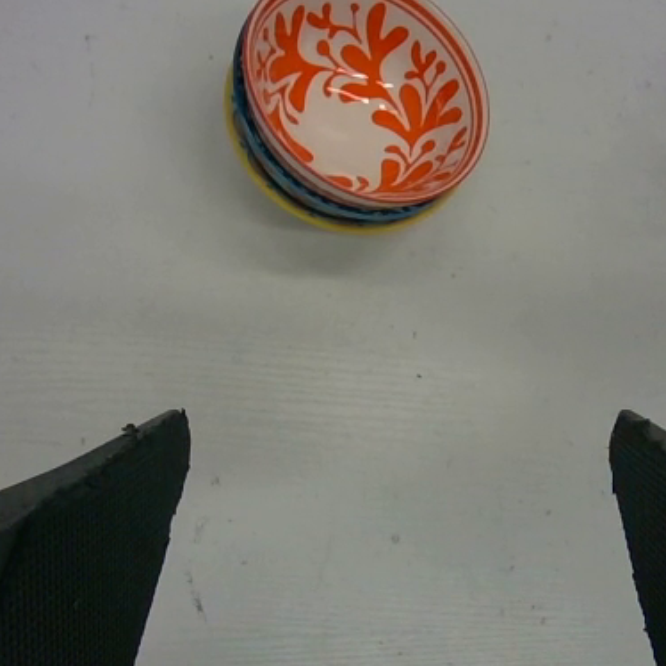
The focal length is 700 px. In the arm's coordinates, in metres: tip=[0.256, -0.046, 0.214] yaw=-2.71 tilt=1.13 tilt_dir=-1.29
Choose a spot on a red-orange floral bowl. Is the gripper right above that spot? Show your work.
Red-orange floral bowl: at (365, 88)
Spot straight below the gripper: (283, 500)
Gap right in the image ≈ 0.025 m
Gap up in the image ≈ 0.202 m
Image right, in the arm's axes = (cos(yaw), sin(yaw)) = (cos(-2.71), sin(-2.71)) = (-0.908, -0.418)
Image up, in the arm's axes = (-sin(yaw), cos(yaw)) = (0.418, -0.908)
Move = gap right · image right + gap up · image up = 0.025 · (-0.908, -0.418) + 0.202 · (0.418, -0.908) = (0.062, -0.194) m
Goal = tip + move = (0.256, -0.046) + (0.062, -0.194) = (0.318, -0.240) m
Distance to move = √(0.062² + (-0.194)²) = 0.204 m
Lined up (within 0.02 m)? 0.204 ≥ 0.02, so no
